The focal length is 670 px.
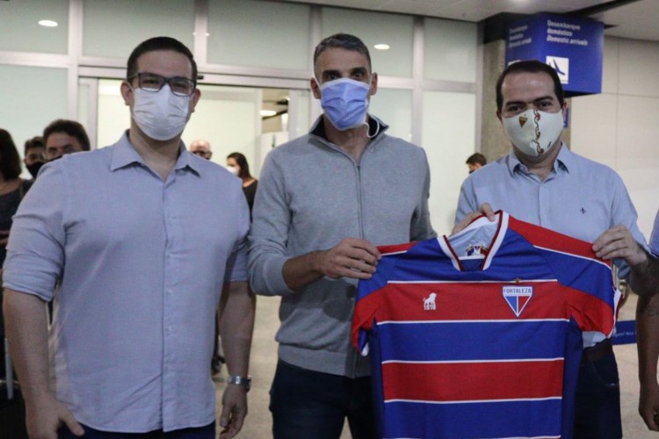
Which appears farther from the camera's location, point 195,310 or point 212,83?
point 212,83

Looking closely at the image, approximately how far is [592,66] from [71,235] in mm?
8331

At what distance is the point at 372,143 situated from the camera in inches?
83.0

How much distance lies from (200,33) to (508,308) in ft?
22.2

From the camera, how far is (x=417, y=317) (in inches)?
72.7

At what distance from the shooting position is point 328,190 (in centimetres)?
200

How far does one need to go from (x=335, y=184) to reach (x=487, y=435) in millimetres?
831

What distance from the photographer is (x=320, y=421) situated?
196 cm

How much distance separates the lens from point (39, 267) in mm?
1659

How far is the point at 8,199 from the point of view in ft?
11.7

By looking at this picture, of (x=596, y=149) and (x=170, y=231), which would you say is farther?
(x=596, y=149)

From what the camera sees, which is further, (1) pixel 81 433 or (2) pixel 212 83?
(2) pixel 212 83

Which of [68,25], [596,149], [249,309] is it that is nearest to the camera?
[249,309]

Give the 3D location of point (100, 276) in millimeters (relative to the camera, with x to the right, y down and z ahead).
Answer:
(-579, 143, 1699)

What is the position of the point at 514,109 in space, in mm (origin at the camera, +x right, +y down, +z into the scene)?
(588, -350, 2133)

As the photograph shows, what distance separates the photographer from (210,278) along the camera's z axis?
183cm

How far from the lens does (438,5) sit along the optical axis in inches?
320

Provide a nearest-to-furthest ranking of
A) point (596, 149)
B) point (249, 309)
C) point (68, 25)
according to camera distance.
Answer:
point (249, 309)
point (68, 25)
point (596, 149)

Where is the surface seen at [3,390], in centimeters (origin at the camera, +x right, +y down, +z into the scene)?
(-146, 76, 300)

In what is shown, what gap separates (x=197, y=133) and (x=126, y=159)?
8273 mm

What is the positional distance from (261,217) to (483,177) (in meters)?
0.73

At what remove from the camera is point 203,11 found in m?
7.84

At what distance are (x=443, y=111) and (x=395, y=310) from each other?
24.4 ft
